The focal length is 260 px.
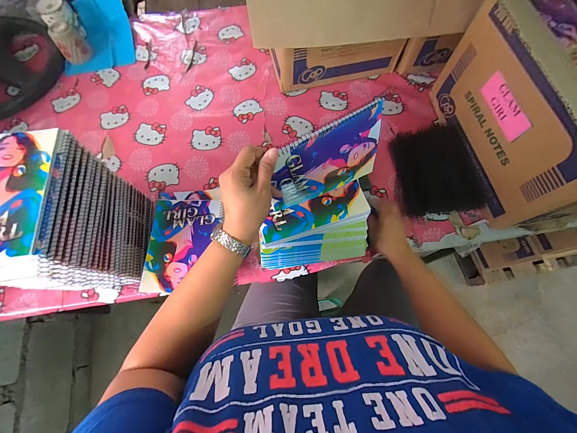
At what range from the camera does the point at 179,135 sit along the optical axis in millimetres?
696

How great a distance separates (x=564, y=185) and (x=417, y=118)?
0.358 m

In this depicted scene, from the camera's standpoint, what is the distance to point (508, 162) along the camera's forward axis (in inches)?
20.24

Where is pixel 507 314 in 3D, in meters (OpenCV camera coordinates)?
(0.984, 0.440, 1.160)

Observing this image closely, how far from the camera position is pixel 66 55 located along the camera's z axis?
2.467 feet

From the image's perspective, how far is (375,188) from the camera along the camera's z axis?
63.8 centimetres

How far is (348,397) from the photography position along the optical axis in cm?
21.4

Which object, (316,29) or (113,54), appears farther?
(113,54)

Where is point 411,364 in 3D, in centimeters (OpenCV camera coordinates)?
(11.7, 14.1, 24.6)

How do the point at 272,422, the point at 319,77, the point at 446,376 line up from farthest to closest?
the point at 319,77, the point at 446,376, the point at 272,422

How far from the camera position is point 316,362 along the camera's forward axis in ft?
0.823

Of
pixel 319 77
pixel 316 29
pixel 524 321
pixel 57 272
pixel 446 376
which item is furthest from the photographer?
pixel 524 321

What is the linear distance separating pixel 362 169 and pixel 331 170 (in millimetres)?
77

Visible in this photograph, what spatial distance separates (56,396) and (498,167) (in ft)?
5.123

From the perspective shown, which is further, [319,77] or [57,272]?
[319,77]

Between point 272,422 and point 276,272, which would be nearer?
point 272,422

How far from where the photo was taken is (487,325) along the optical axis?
46.39 inches

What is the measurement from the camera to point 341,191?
1.574 ft

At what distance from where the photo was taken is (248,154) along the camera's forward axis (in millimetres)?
322

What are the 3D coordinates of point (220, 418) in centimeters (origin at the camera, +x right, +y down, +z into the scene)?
(-5.1, 15.2, 19.4)

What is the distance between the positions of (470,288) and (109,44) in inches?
66.87

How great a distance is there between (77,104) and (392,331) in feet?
3.144

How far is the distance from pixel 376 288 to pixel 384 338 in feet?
1.454
